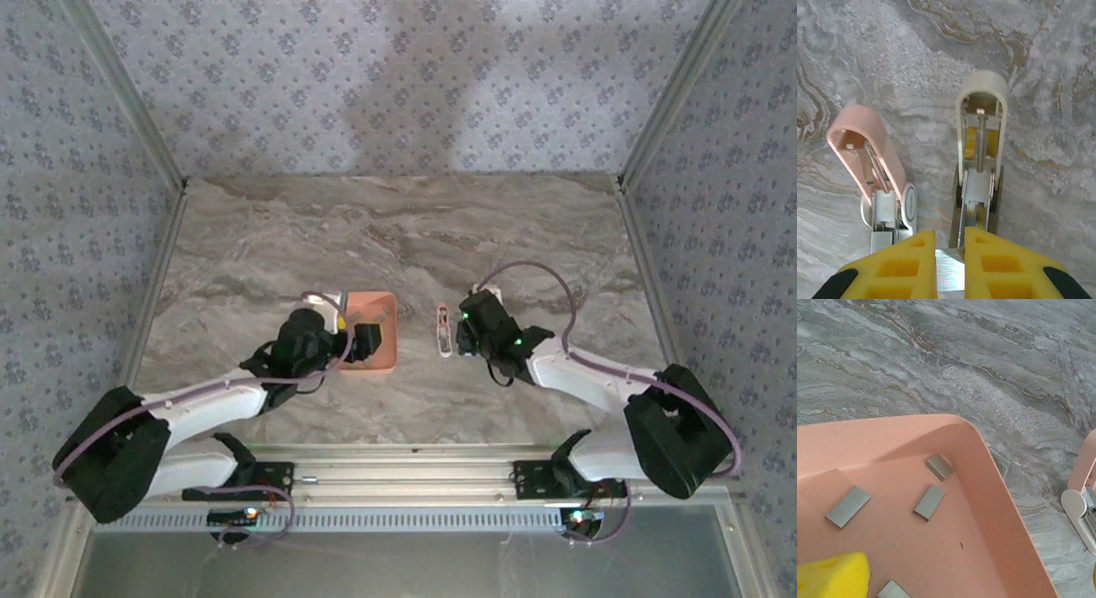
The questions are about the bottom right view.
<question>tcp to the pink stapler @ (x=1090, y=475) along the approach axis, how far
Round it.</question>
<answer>Approx. 15 centimeters</answer>
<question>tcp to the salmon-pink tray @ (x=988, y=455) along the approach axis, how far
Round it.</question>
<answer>Approx. 11 centimeters</answer>
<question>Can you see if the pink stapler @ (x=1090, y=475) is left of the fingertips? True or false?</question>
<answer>False</answer>
